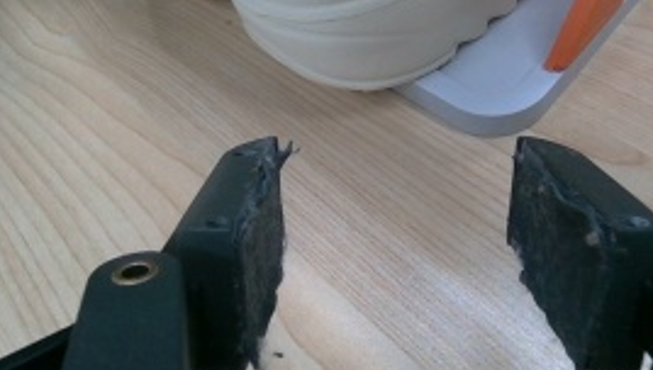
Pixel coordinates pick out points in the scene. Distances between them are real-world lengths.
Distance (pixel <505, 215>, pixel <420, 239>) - 29 mm
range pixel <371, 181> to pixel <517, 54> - 68 mm
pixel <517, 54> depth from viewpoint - 179 mm
